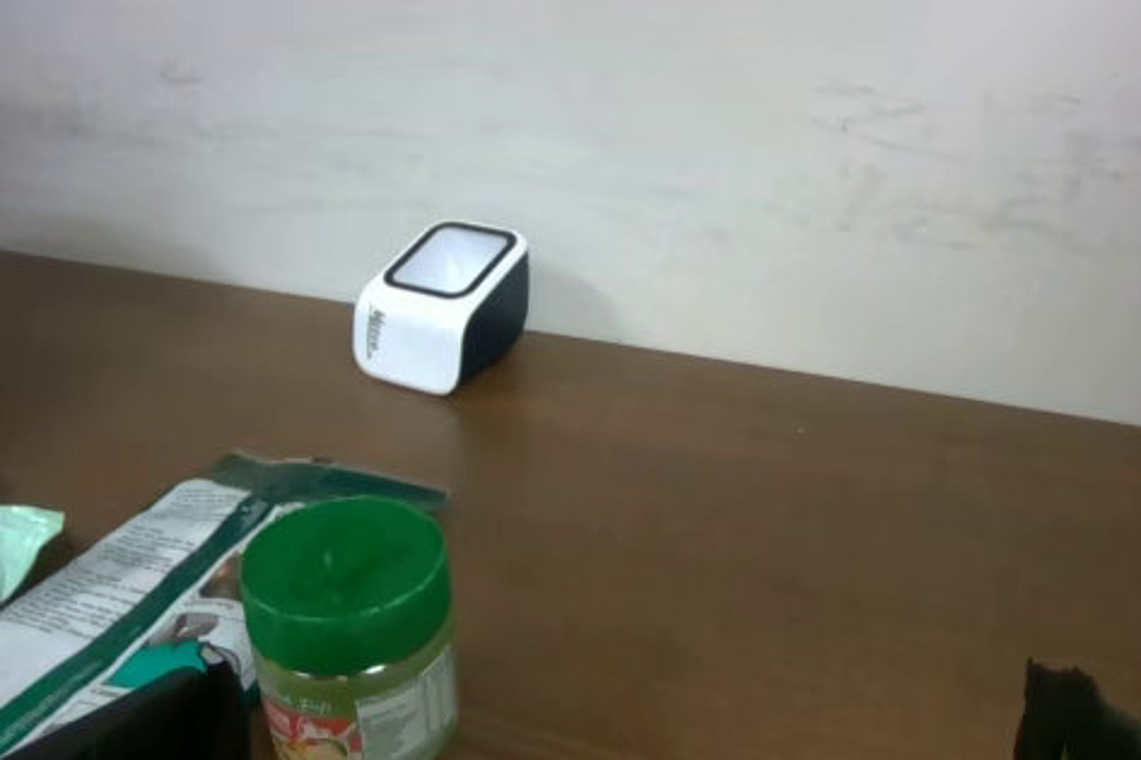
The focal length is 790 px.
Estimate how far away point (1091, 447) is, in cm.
54.5
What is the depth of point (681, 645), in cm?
34.9
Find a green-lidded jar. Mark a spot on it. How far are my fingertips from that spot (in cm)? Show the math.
Where the fingertips would meet: at (608, 719), depth ≈ 9.5 cm
Green-lidded jar: at (346, 570), depth ≈ 25.2 cm
Ahead = object depth - fingertip depth = 25.2 - 9.5 = 15.7 cm
Right of the fingertips ≈ -8.5 cm
Down from the fingertips ≈ 1.0 cm
Straight-line distance = √(ahead² + right² + down²) = √(15.7² + (-8.5)² + 1.0²) = 17.9 cm
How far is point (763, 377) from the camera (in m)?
0.612
